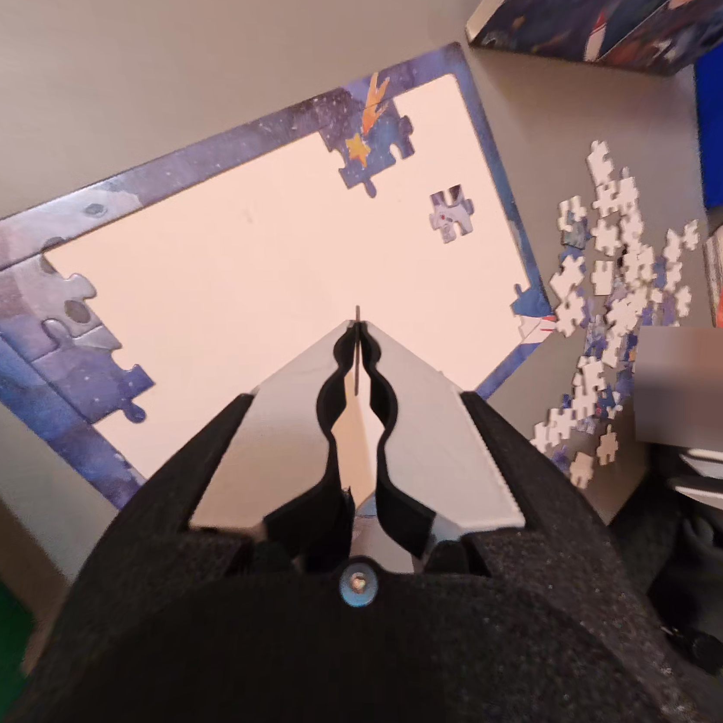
**Question:** Estimate the extra distance from the camera to the puzzle tray seen at [199, 176] compared with the spot at [287, 464]. No need to be exact.
**Answer:** roughly 80 mm

**Question:** What distance separates the spot at [159, 14] from the camera? No need to be exact.
**Answer:** roughly 144 mm

**Question:** Let me know the depth of the spot at [339, 351]. No need to be exact.
**Answer:** roughly 114 mm

**Question:** Let me know how far beyond the spot at [244, 419] the spot at [601, 86] sits along the viewing direction. No need to be exact.
**Answer:** roughly 213 mm

**Question:** The spot at [113, 271] is it farther from camera than the spot at [277, 90]?
**Answer:** no

